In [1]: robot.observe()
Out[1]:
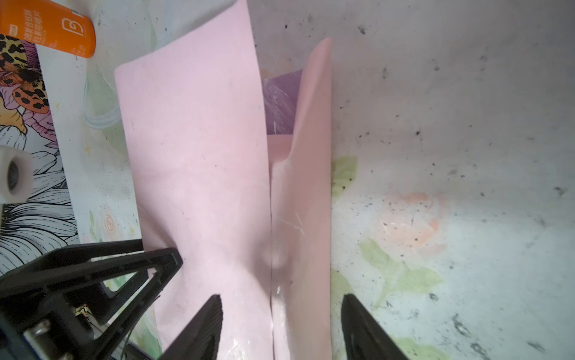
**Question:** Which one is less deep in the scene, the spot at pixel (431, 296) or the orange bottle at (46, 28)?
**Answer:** The spot at pixel (431, 296)

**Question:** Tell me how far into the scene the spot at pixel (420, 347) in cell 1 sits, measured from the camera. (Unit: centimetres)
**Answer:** Around 14.6 cm

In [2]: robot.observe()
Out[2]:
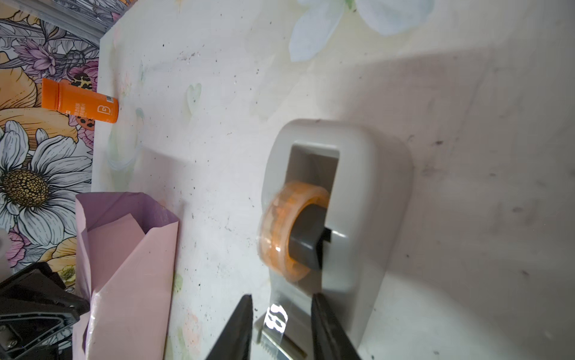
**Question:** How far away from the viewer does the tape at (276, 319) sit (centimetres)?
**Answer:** Around 10.7 cm

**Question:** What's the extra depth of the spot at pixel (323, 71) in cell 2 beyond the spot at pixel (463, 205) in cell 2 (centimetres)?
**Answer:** Around 4.5 cm

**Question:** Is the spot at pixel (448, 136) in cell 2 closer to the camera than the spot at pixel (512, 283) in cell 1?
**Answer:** Yes

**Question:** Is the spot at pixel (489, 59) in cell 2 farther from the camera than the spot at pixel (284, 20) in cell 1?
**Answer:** No

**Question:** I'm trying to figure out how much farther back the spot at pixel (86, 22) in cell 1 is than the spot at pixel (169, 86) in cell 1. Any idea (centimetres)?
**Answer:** Around 17.5 cm

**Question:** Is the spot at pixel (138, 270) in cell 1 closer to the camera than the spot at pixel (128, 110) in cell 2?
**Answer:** Yes

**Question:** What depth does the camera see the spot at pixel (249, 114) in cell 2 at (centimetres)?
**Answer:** Around 17.8 cm

